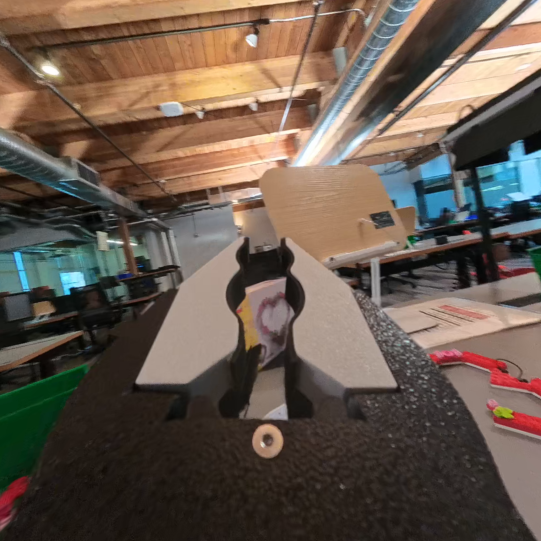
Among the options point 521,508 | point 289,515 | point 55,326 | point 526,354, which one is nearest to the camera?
point 289,515

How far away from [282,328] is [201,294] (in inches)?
17.86

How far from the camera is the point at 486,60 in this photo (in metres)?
4.208

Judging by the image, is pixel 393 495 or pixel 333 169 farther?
pixel 333 169

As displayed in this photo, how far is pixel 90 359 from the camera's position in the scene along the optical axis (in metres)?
3.593

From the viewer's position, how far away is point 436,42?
2.343 metres

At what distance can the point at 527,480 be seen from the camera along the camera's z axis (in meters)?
0.197

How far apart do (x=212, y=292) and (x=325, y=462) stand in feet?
0.203

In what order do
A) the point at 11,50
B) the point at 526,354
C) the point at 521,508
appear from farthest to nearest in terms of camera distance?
the point at 11,50, the point at 526,354, the point at 521,508

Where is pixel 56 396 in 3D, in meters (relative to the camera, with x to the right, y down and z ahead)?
(-0.277, 0.162, 0.323)

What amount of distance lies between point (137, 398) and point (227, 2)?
2.989 meters

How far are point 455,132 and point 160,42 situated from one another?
3380 mm

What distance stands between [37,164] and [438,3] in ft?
14.882

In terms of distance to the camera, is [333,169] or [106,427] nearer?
[106,427]

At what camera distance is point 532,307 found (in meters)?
0.499

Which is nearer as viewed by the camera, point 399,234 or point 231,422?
point 231,422

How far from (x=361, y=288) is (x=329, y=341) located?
1.826 meters

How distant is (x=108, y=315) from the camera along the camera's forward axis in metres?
3.605

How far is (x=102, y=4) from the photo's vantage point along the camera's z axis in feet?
6.065

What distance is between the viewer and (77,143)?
4.099 metres

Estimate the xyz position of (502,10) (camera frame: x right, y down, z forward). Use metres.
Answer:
(2.803, -3.139, 3.058)

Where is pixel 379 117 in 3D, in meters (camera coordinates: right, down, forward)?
(1.549, -2.184, 3.611)

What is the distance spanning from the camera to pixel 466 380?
0.323m
